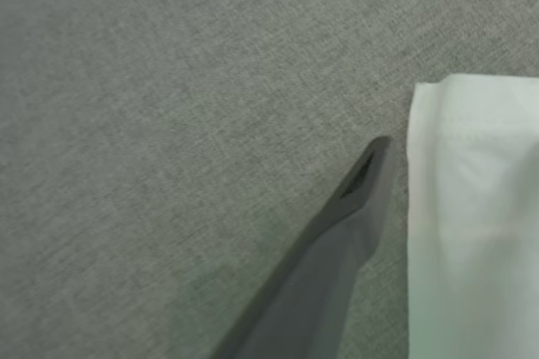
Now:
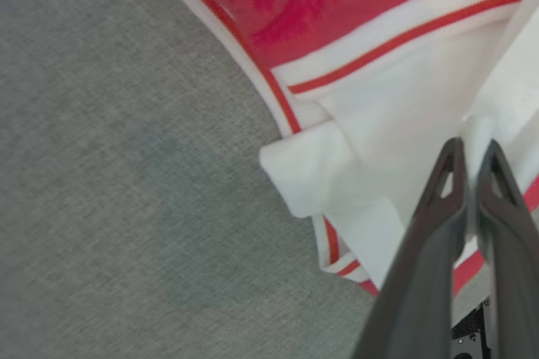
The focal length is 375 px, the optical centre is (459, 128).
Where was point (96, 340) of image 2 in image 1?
out of view
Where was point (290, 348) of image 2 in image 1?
out of view
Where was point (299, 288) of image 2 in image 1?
out of view
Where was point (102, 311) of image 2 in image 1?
out of view
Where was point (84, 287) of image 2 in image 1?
out of view
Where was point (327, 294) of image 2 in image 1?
out of view
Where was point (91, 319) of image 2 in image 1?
out of view
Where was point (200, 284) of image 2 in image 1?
out of view
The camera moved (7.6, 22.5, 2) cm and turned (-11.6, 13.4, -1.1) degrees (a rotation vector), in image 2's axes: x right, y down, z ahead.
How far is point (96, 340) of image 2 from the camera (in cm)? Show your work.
Match in image 1: out of view, so can't triangulate
Depth by eye: about 12.8 cm
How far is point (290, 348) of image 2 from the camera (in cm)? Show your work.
Match in image 1: out of view, so can't triangulate
Depth by eye: about 15.9 cm
